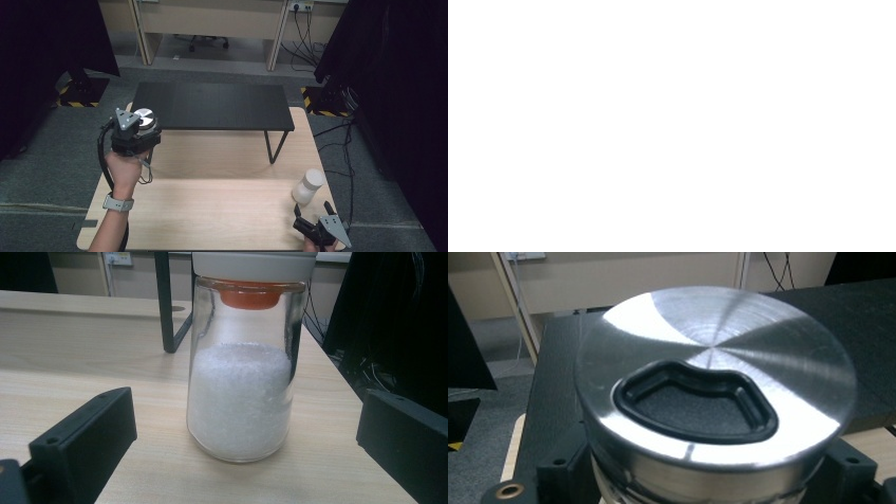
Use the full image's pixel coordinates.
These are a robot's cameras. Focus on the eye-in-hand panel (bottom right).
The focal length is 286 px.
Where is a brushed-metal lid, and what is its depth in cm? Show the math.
Position in the image: (715, 375)
Opposite edges: (580, 399), (854, 399)
Apparent size = 854 - 580 = 274 px
True size ~ 5.8 cm
Depth = focal length * true size / apparent size = 286 * 5.8 / 274 = 6.1 cm
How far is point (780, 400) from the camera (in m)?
0.06
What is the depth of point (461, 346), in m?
1.10
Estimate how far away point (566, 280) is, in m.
1.33
